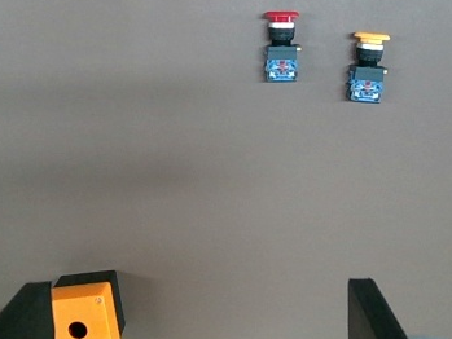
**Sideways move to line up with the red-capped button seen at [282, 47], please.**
69 mm right

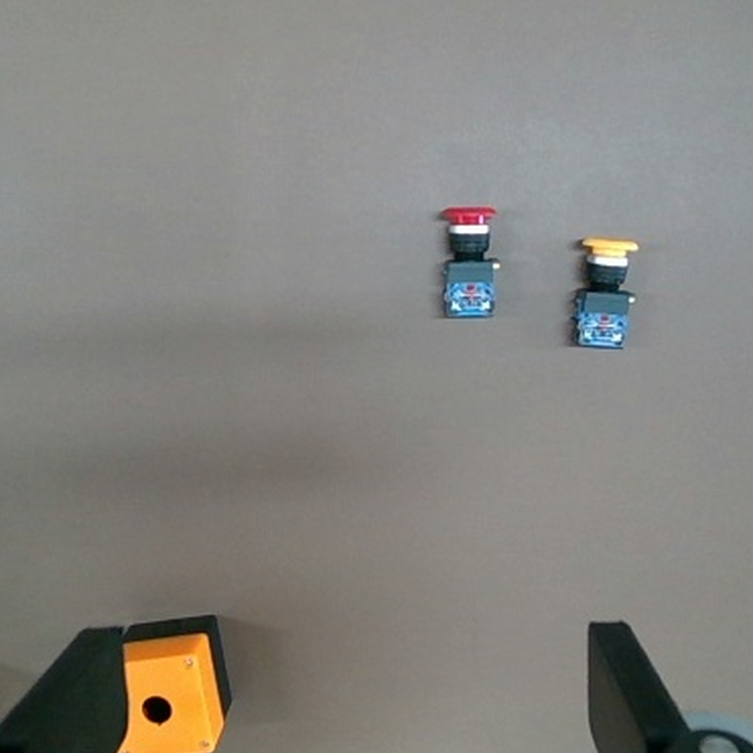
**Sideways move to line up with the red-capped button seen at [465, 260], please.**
56 mm right

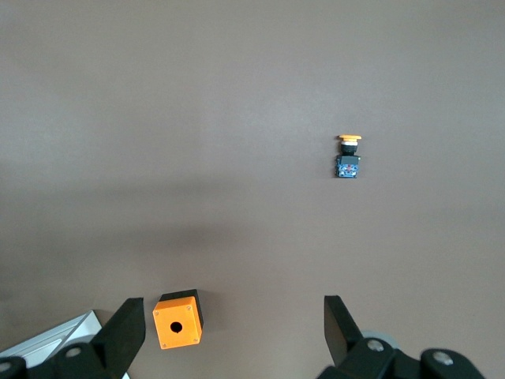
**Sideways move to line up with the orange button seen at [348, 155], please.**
185 mm right

